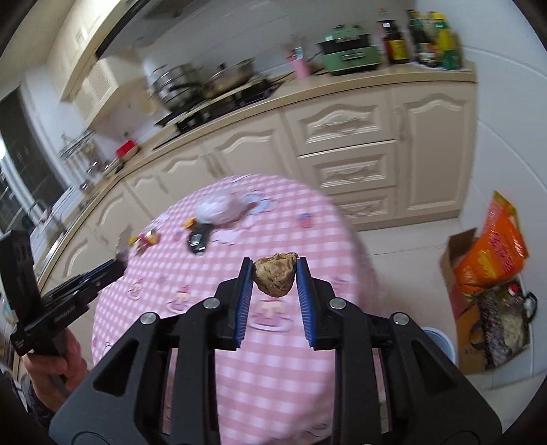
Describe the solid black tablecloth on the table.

The tablecloth isn't solid black; it has a pink and white checked pattern.

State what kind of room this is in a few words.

A home kitchen

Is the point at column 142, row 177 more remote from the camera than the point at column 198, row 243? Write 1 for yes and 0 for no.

1

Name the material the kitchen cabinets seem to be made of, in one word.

Wood

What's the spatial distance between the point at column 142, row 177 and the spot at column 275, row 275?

53.1 inches

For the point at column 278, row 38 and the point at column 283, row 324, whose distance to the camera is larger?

the point at column 278, row 38

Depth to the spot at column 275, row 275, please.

4.5 inches

